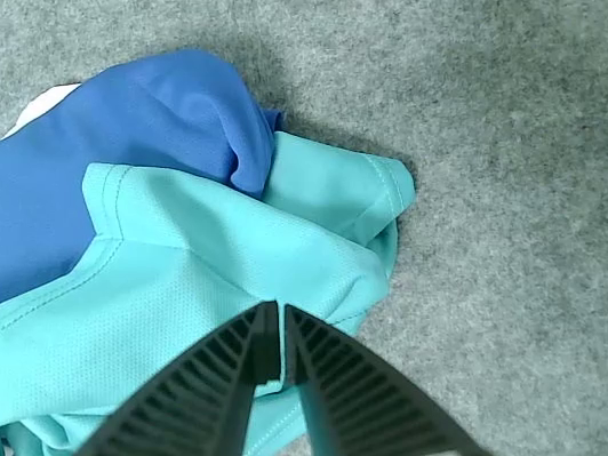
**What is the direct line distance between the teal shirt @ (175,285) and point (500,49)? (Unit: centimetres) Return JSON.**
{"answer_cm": 18.2}

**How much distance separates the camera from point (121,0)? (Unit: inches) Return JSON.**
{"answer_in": 11.3}

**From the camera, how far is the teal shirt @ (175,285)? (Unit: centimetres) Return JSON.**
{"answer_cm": 20.4}

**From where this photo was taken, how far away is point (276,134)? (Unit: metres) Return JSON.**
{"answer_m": 0.246}

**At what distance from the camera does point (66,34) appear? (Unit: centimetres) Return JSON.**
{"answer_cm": 29.6}

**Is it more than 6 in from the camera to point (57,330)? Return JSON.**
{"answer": true}

